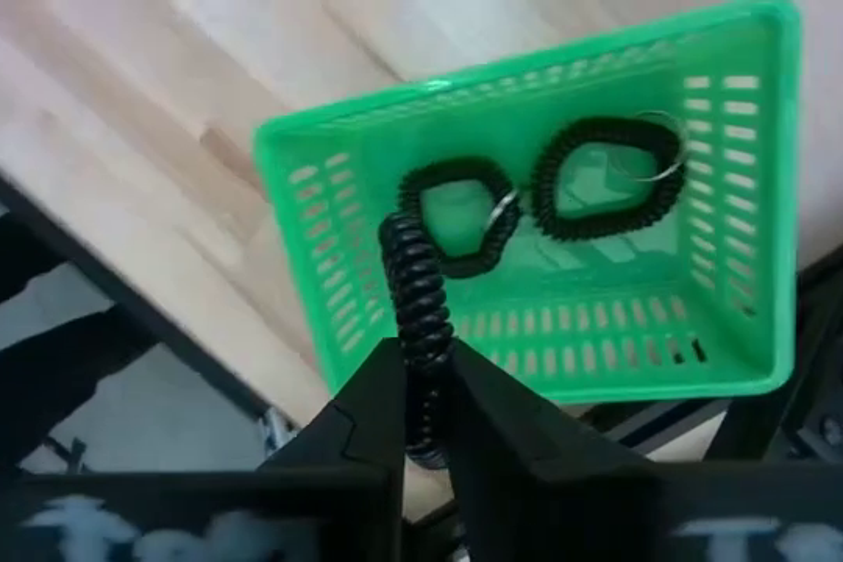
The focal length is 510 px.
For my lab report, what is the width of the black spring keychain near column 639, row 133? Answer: Approximately 5.3 cm
